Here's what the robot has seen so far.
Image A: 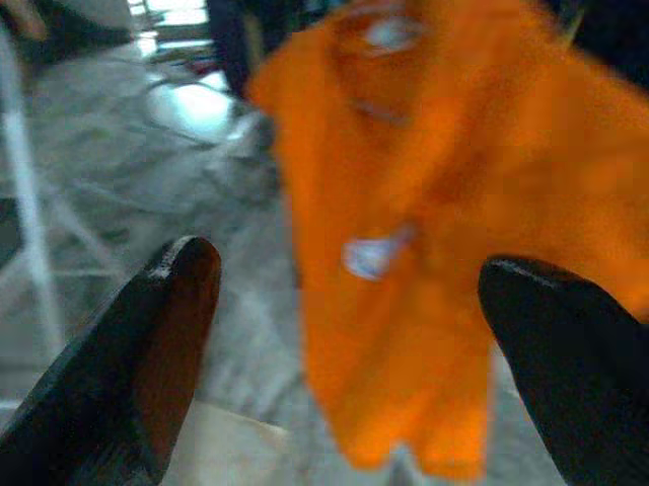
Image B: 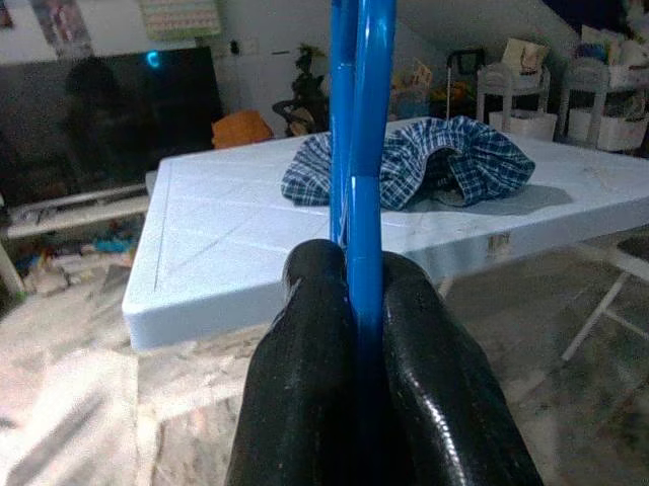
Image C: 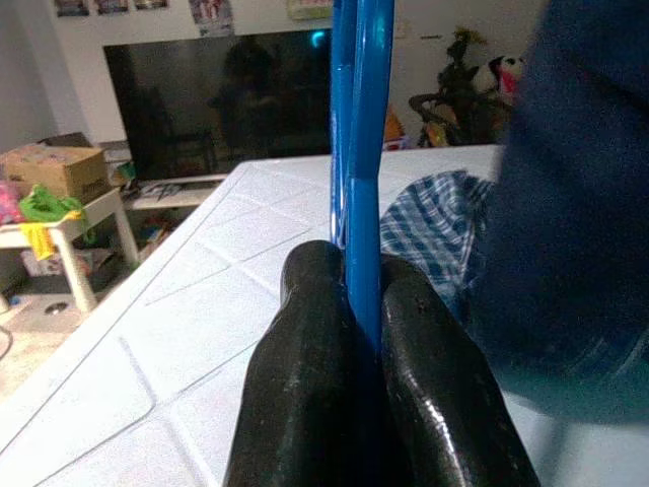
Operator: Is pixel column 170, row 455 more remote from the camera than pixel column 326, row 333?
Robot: yes
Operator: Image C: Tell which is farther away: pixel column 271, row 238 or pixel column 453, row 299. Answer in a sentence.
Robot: Seen from the camera, of pixel column 271, row 238 and pixel column 453, row 299 the further one is pixel column 271, row 238.
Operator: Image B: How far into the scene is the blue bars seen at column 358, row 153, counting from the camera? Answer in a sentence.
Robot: The distance between the lens and the blue bars seen at column 358, row 153 is 8 cm.
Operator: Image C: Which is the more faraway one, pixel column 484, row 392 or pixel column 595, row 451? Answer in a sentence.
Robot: Of pixel column 484, row 392 and pixel column 595, row 451, the camera is farther from pixel column 595, row 451.
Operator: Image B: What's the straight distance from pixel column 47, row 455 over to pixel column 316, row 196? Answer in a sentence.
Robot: The actual distance between pixel column 47, row 455 and pixel column 316, row 196 is close to 108 cm.
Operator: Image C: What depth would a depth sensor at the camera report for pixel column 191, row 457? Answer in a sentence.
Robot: The camera sees pixel column 191, row 457 at a depth of 21 cm.
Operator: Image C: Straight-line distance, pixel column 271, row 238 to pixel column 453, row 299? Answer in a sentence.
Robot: A straight line from pixel column 271, row 238 to pixel column 453, row 299 would be 27 cm long.
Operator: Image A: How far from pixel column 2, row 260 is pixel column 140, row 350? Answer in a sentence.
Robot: Between pixel column 140, row 350 and pixel column 2, row 260, the distance is 65 cm.
